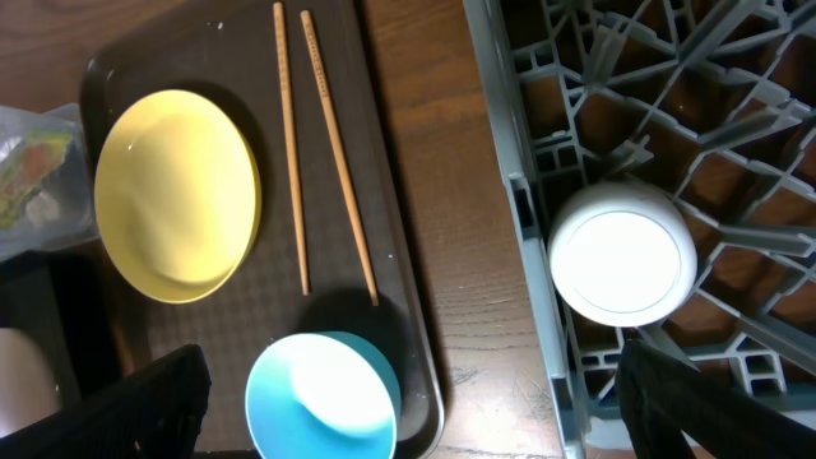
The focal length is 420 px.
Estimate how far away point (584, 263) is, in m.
0.18
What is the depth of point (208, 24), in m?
0.36
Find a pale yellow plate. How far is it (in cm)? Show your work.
Position in the image: (176, 191)
Endpoints: (177, 91), (177, 302)
Span in the image = 302 - 91 = 211 px
True span ≈ 18.5 cm
Distance from the camera = focal length × true span / span in the image = 420 × 18.5 / 211 = 36.8 cm
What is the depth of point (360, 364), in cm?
32.2
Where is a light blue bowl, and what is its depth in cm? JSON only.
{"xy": [324, 402], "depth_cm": 33.9}
